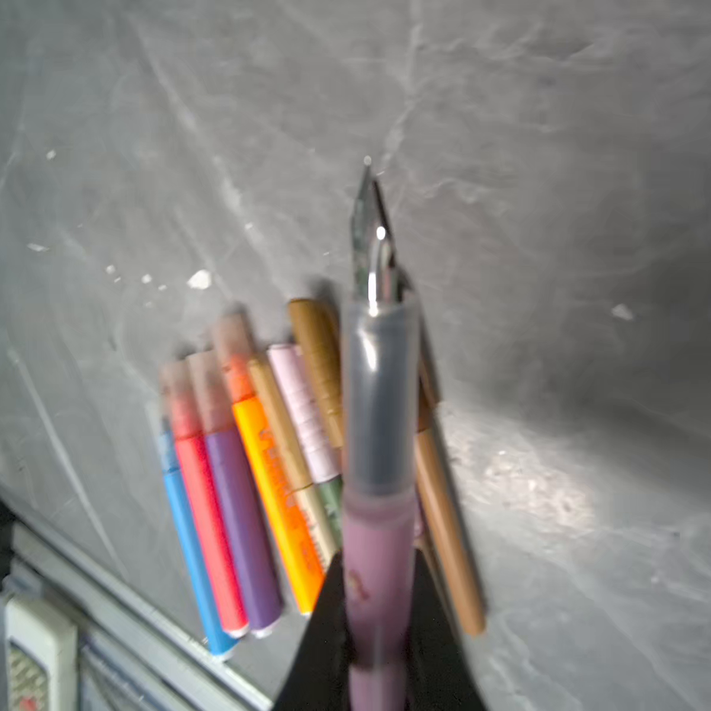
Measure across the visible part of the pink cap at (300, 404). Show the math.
Actual size ≈ 5.7 cm
Edges: (280, 344), (327, 481)
Size in pixels = sqrt((327 - 280)^2 + (481 - 344)^2) = 145 px
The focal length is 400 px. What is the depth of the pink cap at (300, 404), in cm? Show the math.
Distance = focal length * actual size / size in pixels = 400 * 5.7 / 145 = 15.7 cm
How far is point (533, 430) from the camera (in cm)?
14.3
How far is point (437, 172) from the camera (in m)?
0.143
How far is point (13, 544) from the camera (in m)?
0.293
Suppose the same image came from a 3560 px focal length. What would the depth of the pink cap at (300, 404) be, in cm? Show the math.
Distance = focal length * actual size / size in pixels = 3560 * 5.7 / 145 = 139.9 cm
